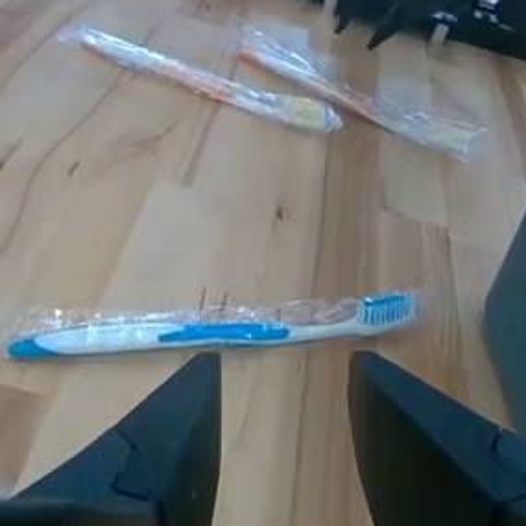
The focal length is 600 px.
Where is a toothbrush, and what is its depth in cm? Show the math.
Pixel: (386, 312)
Opposite edges: (8, 353), (415, 310)
Size in the image = √((415 - 8)² + (353 - 310)²) = 409 px
Actual size ≈ 18.6 cm
Distance = focal length · actual size / size in the image = 600 · 18.6 / 409 = 27.3 cm
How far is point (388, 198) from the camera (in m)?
0.37
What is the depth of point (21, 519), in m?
0.03
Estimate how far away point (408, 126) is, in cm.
43.7
